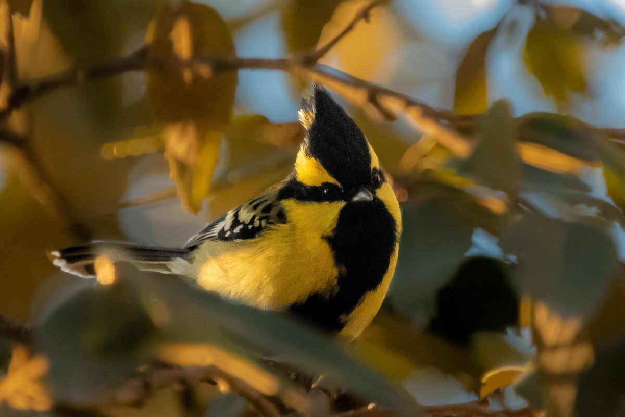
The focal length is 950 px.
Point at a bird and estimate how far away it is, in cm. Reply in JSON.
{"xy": [291, 234], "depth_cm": 34.0}
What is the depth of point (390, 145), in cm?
39.1
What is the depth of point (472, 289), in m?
0.311
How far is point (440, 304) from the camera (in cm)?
31.5
